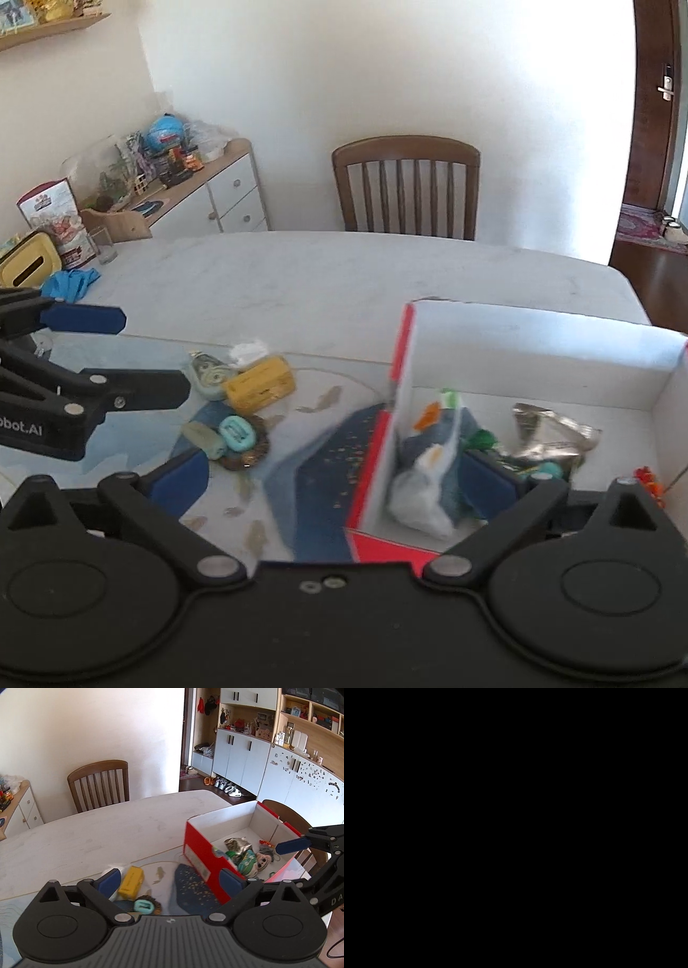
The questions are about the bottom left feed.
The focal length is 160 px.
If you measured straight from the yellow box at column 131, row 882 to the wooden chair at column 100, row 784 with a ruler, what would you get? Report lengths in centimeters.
100.5cm.
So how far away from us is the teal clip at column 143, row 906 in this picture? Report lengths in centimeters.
29.0cm.
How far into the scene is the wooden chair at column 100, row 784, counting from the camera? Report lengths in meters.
1.093m.
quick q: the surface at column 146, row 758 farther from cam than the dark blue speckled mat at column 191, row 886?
Yes.
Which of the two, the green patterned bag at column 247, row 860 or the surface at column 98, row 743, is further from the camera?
The surface at column 98, row 743.
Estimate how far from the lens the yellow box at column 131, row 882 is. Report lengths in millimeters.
319mm.
